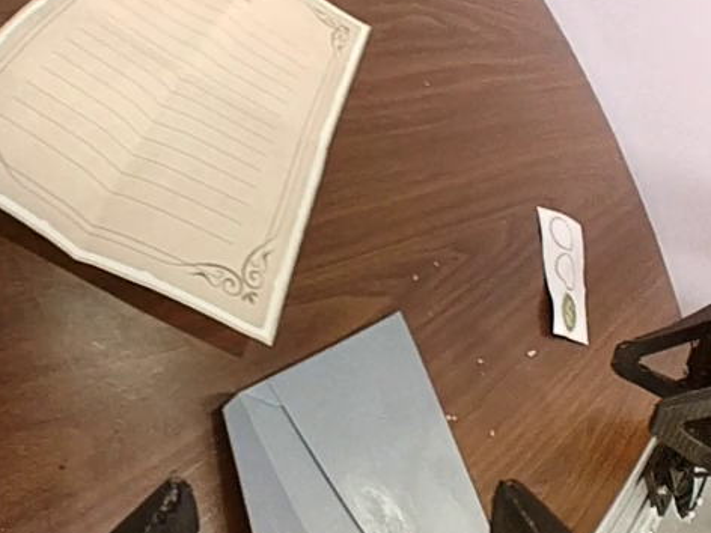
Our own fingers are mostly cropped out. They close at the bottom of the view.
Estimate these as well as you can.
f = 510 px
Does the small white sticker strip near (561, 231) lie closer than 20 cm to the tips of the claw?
No.

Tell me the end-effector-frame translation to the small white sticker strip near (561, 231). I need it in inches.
Right 7.6 in, then down 3.0 in, then forward 13.0 in.

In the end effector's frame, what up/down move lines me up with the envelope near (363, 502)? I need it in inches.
Down 5.4 in.

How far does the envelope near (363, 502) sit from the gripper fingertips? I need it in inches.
About 6.8 in.

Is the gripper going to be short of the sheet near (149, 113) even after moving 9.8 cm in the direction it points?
Yes.

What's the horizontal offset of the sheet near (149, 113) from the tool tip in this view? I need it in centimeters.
Left 9.9 cm.

